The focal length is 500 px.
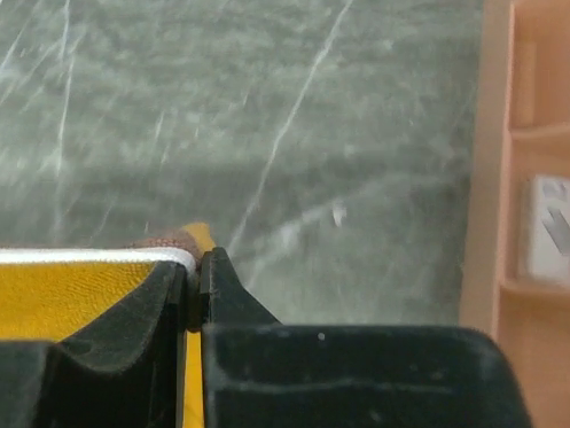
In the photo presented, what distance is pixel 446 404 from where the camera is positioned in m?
0.03

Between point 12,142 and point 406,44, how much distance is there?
0.874ft

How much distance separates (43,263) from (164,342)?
0.294ft

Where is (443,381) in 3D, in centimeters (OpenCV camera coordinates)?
(1.0, 1.1, 3.4)

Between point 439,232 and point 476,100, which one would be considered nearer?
point 439,232

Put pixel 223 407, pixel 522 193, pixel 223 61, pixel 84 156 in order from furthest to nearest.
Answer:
pixel 223 61 → pixel 84 156 → pixel 522 193 → pixel 223 407

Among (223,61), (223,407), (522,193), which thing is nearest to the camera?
(223,407)

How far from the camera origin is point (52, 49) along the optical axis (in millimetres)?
320

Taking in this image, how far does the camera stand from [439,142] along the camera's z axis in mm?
318

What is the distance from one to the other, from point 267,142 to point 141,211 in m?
0.09

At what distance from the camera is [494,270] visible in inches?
10.23

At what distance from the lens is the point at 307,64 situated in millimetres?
327

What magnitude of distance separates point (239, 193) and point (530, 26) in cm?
19.7

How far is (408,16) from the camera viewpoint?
340 millimetres

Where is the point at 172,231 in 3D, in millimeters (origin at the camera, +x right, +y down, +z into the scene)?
(-68, 10, 295)

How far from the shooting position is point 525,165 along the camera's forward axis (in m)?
0.28

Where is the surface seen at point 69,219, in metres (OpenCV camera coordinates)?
(-0.133, 0.004, 0.292)

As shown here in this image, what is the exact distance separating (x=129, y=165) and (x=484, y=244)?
20.9 cm

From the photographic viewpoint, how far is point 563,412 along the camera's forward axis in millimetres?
280

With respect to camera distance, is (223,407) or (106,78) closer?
(223,407)

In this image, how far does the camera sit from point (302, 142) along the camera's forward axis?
31.3 centimetres

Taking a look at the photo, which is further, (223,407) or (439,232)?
(439,232)

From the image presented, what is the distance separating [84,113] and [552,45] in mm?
285
